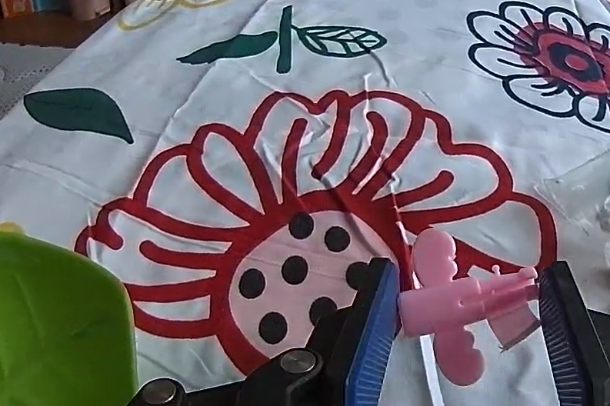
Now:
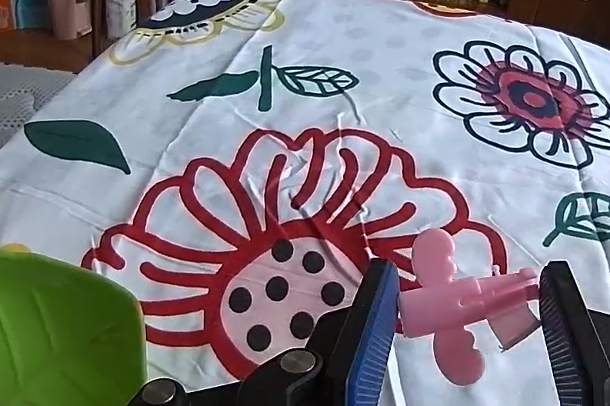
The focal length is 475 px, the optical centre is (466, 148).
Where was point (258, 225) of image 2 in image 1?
[273, 197]
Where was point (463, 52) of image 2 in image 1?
[498, 12]
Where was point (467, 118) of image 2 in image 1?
[506, 80]
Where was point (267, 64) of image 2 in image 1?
[286, 24]
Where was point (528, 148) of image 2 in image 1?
[574, 113]
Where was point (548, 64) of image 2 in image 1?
[588, 26]
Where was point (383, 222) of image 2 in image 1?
[416, 193]
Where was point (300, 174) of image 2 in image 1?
[322, 140]
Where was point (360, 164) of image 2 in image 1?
[390, 128]
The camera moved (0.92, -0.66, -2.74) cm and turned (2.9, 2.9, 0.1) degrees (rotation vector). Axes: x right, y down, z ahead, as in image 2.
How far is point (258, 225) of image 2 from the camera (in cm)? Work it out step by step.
Same point in image 1: (273, 197)
Lens distortion: too large to triangulate
Depth ≈ 21.0 cm
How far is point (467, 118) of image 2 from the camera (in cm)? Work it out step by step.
Same point in image 1: (506, 80)
Lens distortion: small
Without the rotation = (506, 80) rotated by (-2.9, -2.9, -0.1) degrees = (482, 104)
Disparity in x = 482 - 467 = 15 px
Pixels from centre = 482 - 466 = 16 px
Depth = (focal length × move right - pixels from centre × move ahead) / disparity = (475 × 0.92 - 16 × (-2.74)) / 15 = (437 - (-43.84)) / 15 = 480.84 / 15 = 32.1 cm
